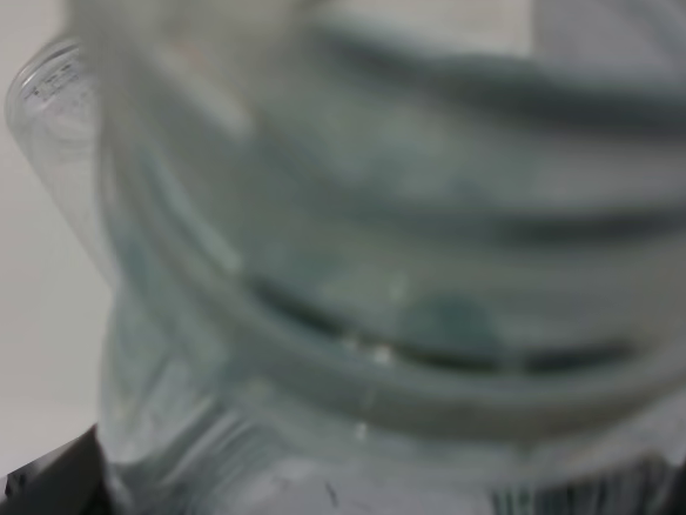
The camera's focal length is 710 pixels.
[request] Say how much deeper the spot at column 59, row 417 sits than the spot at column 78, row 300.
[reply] About 95 millimetres.
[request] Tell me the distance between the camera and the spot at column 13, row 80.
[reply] About 188 millimetres.
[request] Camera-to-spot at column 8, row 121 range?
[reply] About 199 millimetres.
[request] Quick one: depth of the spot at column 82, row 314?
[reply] About 321 millimetres.
